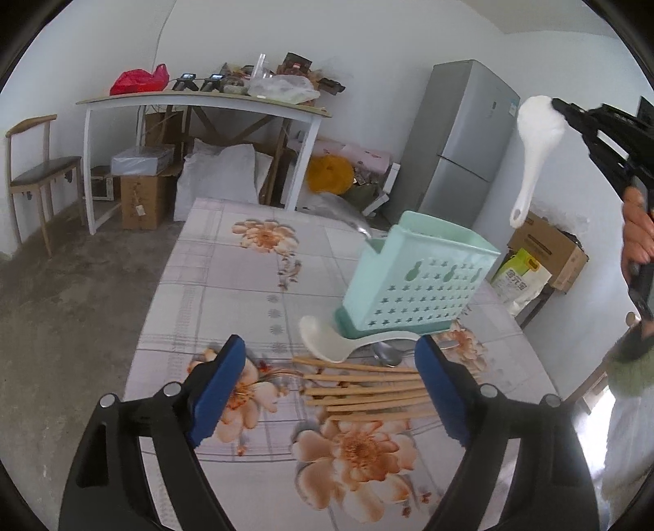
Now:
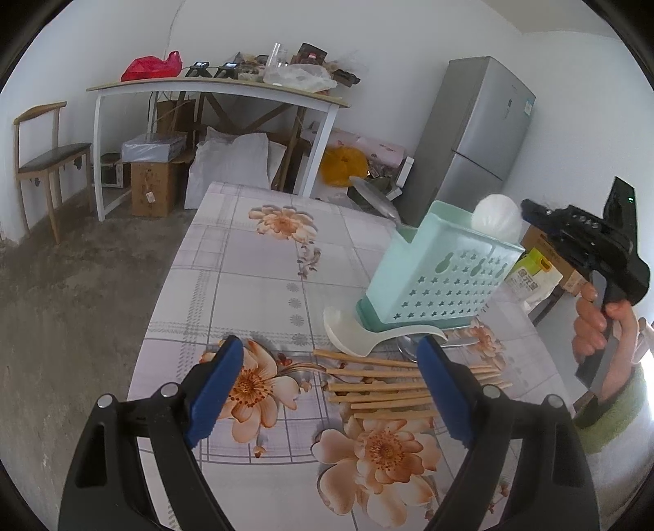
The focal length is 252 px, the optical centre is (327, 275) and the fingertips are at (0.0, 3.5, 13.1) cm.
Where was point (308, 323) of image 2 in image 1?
[287, 332]
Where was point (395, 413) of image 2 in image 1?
[371, 415]
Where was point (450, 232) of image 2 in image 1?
[417, 241]
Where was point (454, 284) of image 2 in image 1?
[427, 290]
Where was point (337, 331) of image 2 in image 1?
[313, 339]
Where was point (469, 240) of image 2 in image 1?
[439, 248]
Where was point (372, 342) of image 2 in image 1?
[348, 349]
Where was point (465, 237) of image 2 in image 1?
[433, 245]
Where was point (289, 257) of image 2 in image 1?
[270, 269]
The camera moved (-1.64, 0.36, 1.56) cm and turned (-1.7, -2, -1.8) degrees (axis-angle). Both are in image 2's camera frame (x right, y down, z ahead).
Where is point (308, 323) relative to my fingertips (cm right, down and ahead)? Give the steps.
Match in image 1: (287, 332)
Lens distortion: too large to triangulate
Depth ≈ 25.1 cm
Right of the camera = (x - centre x) × depth / focal length = (308 - 327) × 25.1 / 252 = -1.9 cm
Down from the camera = (y - centre y) × depth / focal length = (323 - 275) × 25.1 / 252 = 4.8 cm
Offset = (right, down, depth) - fingertips = (-1.9, 4.8, 25.1) - (0.0, 3.5, 13.1) = (-1.9, 1.3, 12.0) cm
Between the fingers? no
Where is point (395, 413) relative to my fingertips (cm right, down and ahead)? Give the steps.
Match in image 1: (371, 415)
Lens distortion: too large to triangulate
Depth ≈ 19.3 cm
Right of the camera ≈ 6.1 cm
Down from the camera ≈ 12.3 cm
Offset = (right, down, depth) - fingertips = (6.1, 12.3, 19.3) - (0.0, 3.5, 13.1) = (6.1, 8.8, 6.2) cm
Between the fingers? no
